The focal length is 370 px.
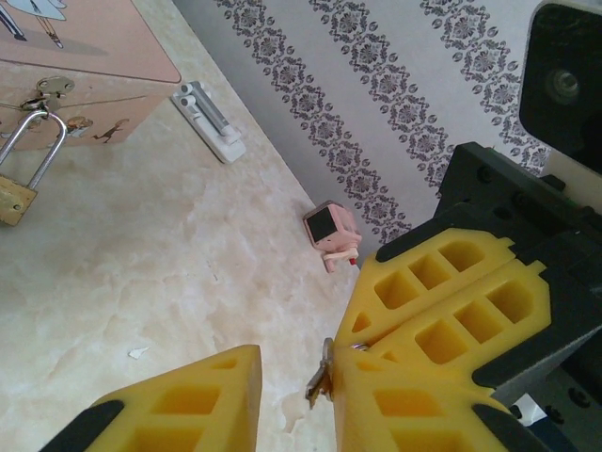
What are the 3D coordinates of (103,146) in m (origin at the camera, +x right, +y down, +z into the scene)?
(-0.169, -0.073, 0.326)

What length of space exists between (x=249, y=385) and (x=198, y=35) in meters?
0.745

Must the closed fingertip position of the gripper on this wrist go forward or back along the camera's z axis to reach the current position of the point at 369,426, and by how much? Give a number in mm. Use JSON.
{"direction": "back", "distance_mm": 35}

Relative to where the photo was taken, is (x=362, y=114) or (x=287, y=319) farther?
(x=362, y=114)

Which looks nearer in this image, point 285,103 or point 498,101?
point 498,101

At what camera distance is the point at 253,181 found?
51.3cm

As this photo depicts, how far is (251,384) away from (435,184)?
25.13 inches

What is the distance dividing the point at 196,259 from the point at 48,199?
0.131m

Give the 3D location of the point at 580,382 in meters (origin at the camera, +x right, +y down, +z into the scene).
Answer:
(0.095, 0.051, 0.122)

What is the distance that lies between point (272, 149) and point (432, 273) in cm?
53.3

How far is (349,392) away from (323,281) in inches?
18.25

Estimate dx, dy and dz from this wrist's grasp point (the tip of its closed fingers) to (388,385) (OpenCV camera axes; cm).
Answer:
(1.7, -0.4, -2.3)

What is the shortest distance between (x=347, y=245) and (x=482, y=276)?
46.6 cm

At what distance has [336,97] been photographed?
25.65 inches

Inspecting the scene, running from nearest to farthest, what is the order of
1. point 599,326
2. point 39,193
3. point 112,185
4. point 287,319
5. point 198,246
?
point 599,326
point 39,193
point 112,185
point 198,246
point 287,319

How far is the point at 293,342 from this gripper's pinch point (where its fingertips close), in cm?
32.1

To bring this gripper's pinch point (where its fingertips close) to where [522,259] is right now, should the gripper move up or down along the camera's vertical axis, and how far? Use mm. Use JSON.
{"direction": "up", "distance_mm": 25}

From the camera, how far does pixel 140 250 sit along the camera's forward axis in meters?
0.301

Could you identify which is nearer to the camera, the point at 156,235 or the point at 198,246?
the point at 156,235

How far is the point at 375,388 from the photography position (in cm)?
7.0

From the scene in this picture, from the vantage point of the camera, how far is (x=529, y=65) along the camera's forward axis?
10.0cm

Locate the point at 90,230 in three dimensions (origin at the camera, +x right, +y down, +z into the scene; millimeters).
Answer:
(-152, 1, 274)

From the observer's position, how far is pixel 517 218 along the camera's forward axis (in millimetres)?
126

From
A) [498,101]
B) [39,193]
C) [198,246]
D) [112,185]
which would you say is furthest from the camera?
[498,101]

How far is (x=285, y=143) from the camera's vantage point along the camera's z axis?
2.308 ft

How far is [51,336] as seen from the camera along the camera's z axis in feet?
0.713

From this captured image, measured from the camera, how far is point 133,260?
29.1 cm
